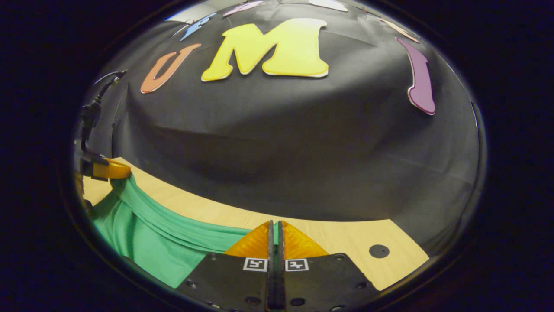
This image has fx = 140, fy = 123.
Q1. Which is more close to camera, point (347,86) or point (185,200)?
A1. point (347,86)

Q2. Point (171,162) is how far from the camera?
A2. about 342 mm

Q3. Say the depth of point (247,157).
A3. about 301 mm

